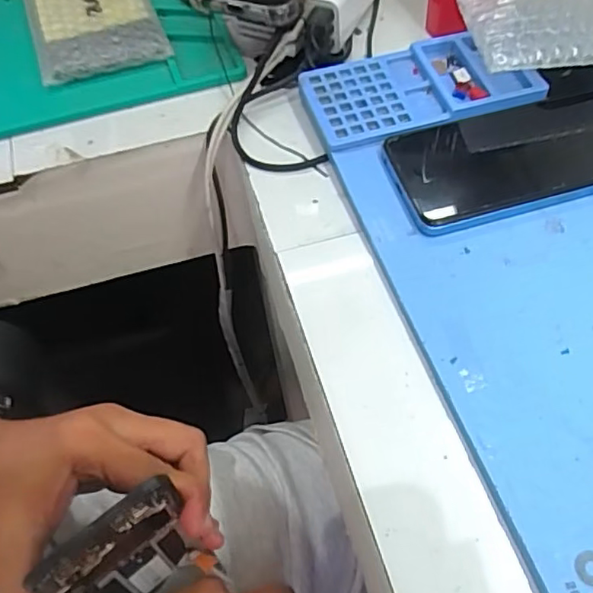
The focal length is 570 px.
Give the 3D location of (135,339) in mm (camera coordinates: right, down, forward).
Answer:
(-176, 50, 648)

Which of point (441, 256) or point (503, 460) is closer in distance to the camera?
point (503, 460)

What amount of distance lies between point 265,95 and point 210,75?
0.145ft

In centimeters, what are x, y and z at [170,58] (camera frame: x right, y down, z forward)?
(-8.7, -16.6, 43.3)

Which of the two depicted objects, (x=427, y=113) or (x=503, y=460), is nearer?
(x=503, y=460)

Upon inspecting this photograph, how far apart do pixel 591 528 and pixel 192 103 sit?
1.174 ft

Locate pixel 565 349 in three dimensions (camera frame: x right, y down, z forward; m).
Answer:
(0.137, 0.027, 0.279)

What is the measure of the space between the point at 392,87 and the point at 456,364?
201mm

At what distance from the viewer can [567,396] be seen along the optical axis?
0.263 m

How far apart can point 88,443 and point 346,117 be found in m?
0.247

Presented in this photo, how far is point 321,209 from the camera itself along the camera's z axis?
35.2 centimetres

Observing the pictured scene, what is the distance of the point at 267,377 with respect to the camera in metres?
0.825

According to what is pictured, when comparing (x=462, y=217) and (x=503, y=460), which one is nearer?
(x=503, y=460)

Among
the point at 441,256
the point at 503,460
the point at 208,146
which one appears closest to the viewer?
the point at 503,460

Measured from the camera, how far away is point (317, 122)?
375 mm

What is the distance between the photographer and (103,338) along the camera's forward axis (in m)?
0.638

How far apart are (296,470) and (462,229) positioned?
23.1 centimetres

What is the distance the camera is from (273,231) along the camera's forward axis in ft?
1.128

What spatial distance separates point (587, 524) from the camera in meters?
0.228

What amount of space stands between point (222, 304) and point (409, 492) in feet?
0.922

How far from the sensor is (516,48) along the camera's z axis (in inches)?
13.47

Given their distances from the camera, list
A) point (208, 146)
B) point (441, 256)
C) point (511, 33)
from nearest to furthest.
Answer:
point (441, 256)
point (511, 33)
point (208, 146)

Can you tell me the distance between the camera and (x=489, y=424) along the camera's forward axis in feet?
0.847
